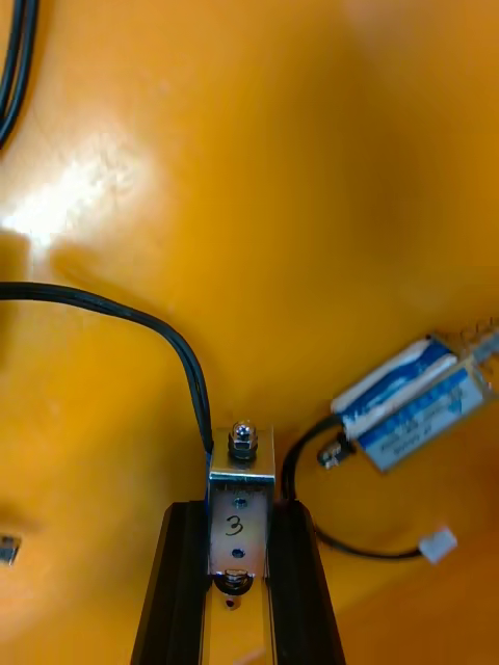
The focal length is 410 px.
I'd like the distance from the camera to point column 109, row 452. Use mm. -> 98 millimetres
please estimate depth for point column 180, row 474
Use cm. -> 10 centimetres
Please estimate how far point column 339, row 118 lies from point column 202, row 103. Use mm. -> 26 millimetres
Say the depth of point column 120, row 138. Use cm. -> 8 centimetres
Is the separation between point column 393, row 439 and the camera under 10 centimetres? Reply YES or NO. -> YES
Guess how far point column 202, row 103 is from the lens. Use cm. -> 7 centimetres
